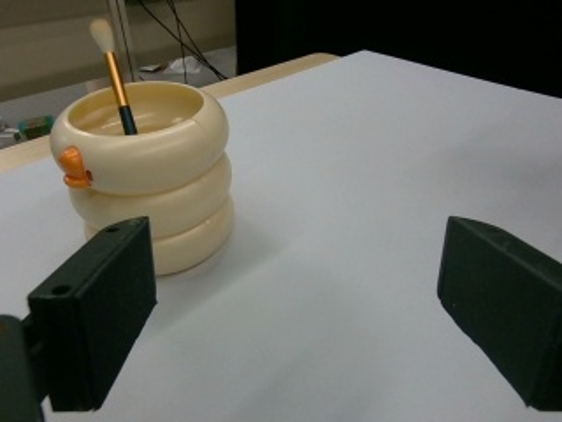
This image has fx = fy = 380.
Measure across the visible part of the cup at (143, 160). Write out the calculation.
Physical size ≈ 12.8 cm
Edge pixels: (129, 85), (165, 273)
Size in the image = √((165 − 129)² + (273 − 85)²) = 191 px
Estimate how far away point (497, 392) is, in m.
0.190
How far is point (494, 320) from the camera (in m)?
0.079
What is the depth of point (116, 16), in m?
1.479
